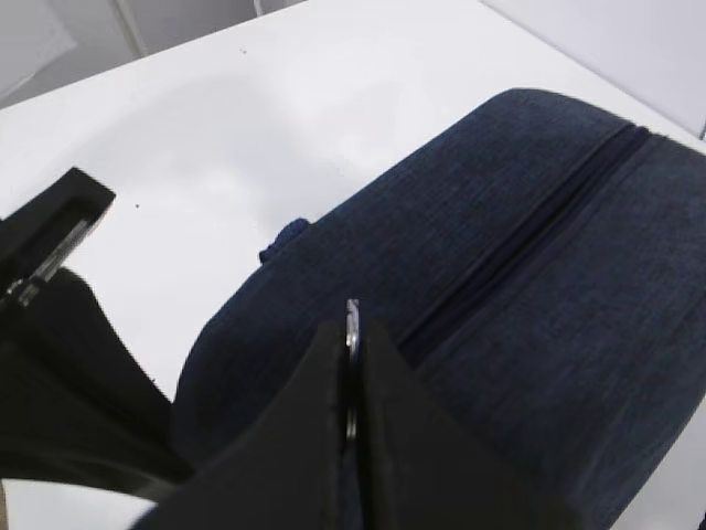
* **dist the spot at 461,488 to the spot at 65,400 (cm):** 13
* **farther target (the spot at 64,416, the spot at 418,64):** spot at 418,64
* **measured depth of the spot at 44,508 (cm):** 33
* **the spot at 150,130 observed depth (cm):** 59
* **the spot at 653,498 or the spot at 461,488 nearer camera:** spot at 461,488
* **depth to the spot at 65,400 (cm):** 15
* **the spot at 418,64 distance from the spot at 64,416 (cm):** 54
